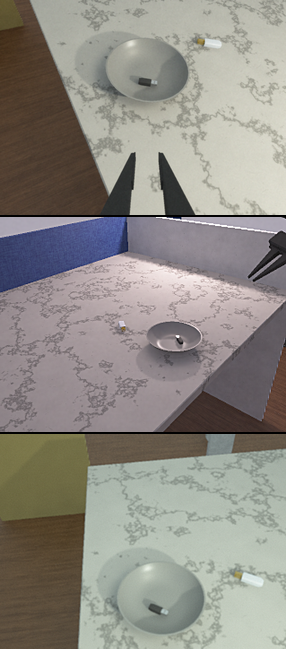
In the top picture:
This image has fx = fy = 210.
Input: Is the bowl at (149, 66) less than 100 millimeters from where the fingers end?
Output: No
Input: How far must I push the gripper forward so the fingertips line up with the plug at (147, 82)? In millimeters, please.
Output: 256
